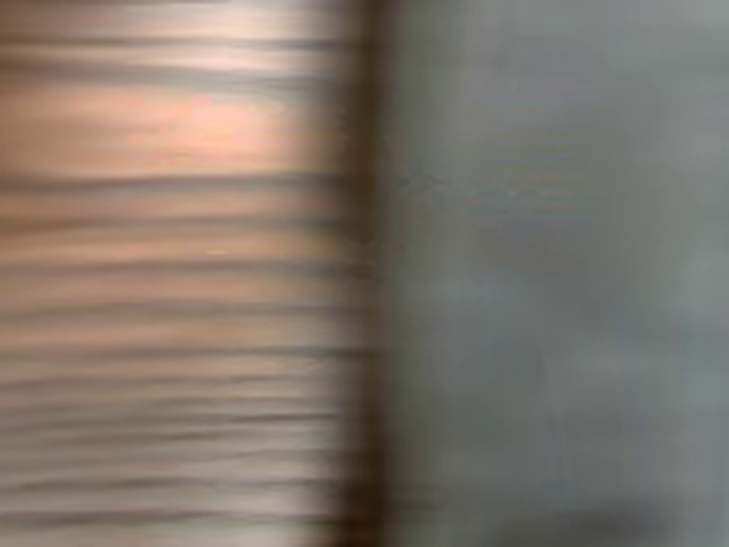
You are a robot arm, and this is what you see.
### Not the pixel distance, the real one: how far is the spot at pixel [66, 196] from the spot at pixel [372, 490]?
It comes to 0.056 meters.

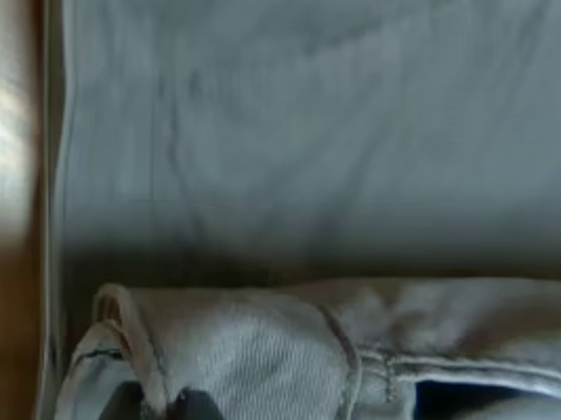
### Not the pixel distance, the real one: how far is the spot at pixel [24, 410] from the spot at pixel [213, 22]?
It comes to 0.136 meters.

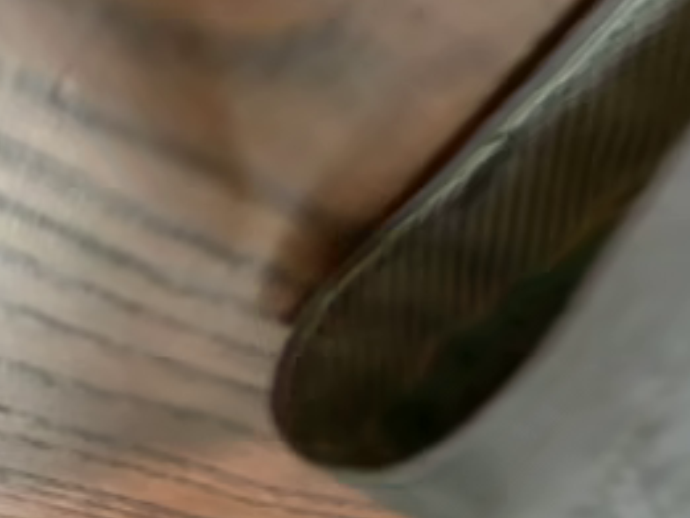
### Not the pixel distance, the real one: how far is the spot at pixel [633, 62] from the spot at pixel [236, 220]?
It comes to 0.052 meters.

